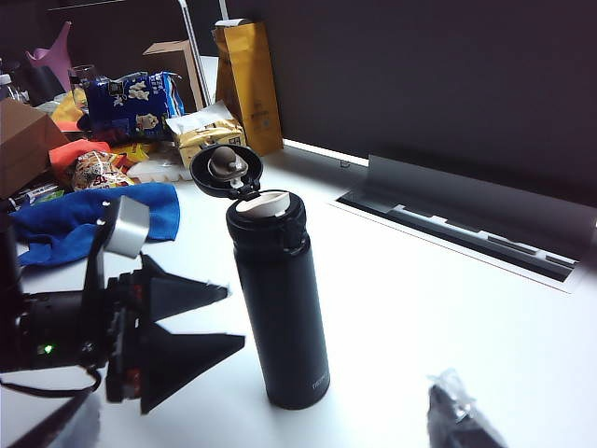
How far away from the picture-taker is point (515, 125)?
1.935 ft

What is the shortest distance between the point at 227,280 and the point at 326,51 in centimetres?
46.4

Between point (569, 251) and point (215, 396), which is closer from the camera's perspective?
point (215, 396)

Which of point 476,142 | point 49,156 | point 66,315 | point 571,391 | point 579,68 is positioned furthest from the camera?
point 49,156

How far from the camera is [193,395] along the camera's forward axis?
0.429 meters

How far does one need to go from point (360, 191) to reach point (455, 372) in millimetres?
405

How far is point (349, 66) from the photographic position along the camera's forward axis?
760 mm

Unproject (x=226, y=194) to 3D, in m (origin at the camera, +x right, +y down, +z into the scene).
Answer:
(-0.064, -0.023, 0.350)

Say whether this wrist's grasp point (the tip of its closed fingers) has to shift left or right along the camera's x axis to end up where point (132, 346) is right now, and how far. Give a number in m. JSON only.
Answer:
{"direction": "left", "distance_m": 0.107}

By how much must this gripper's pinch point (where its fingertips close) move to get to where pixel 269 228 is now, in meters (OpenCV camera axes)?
(-0.016, -0.033, 0.210)

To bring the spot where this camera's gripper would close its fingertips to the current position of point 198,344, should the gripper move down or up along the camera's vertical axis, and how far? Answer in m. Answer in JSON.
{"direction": "down", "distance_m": 0.052}

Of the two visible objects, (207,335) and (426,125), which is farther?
(426,125)

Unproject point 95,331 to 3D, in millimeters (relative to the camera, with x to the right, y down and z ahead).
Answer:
(-149, 78, 305)

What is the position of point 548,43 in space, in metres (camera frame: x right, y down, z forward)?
(0.296, -0.217, 0.516)

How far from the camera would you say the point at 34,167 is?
868 mm

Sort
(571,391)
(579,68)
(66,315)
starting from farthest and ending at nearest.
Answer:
1. (579,68)
2. (571,391)
3. (66,315)

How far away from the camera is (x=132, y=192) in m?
0.780

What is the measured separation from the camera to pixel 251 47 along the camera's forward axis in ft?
2.848

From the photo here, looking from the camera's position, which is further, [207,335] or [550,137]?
[550,137]

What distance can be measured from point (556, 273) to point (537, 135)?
187 millimetres

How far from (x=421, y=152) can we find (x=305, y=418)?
19.36 inches

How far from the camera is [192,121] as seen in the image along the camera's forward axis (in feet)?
2.947

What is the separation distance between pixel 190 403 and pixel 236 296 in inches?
6.22

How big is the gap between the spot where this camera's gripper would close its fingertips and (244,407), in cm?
34.6

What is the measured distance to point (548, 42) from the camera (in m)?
0.515

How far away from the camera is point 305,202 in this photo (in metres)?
0.759

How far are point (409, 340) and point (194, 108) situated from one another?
2.528 ft
